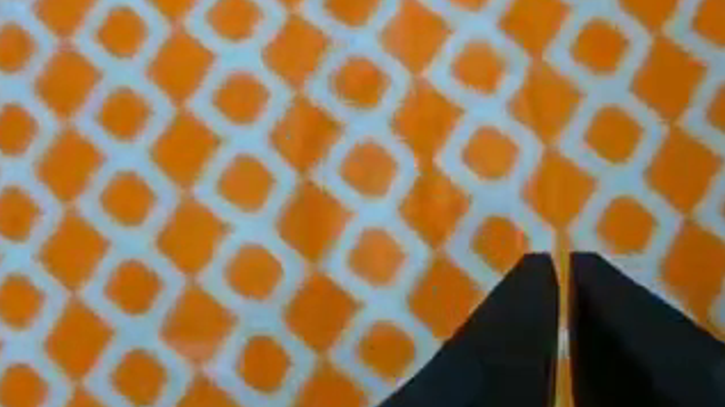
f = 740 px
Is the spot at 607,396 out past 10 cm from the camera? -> No
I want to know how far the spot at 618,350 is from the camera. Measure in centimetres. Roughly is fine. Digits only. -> 7
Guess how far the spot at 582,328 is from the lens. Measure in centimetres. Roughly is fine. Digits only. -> 8
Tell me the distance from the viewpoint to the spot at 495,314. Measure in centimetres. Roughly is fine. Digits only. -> 8
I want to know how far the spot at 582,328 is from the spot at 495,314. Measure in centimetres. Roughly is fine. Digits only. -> 1
